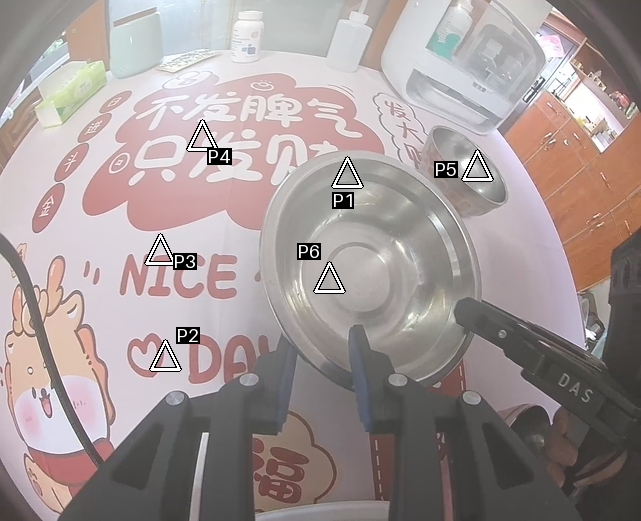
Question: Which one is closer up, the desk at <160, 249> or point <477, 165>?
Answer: The desk at <160, 249>

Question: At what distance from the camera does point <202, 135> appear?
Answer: 0.206 m

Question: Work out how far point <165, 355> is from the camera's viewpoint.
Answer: 0.131 m

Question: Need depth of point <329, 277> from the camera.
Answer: 0.170 m

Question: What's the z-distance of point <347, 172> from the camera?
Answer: 0.153 m

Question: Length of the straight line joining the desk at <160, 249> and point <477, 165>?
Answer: 0.336 m

